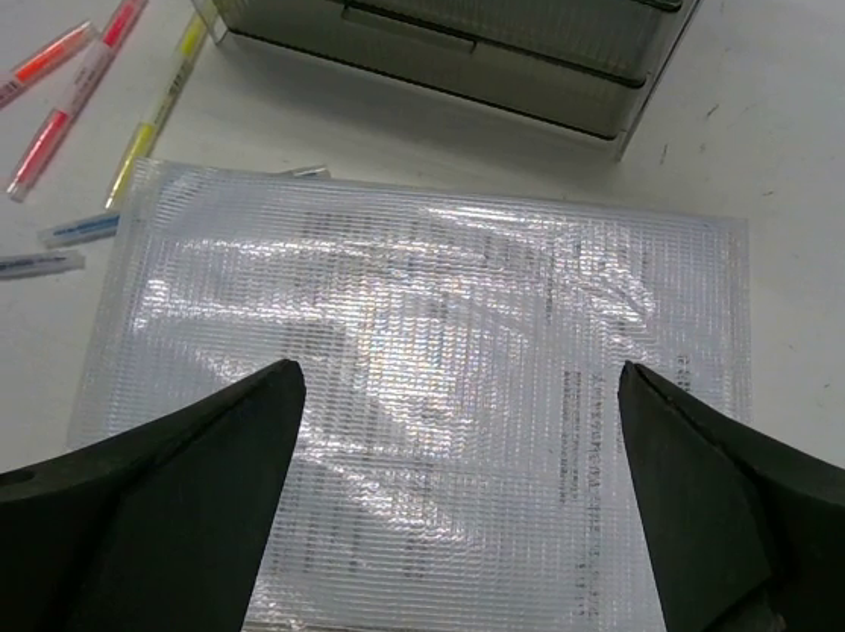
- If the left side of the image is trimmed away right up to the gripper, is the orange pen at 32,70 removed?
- Yes.
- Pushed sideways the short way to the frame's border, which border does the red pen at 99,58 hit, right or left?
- Left.
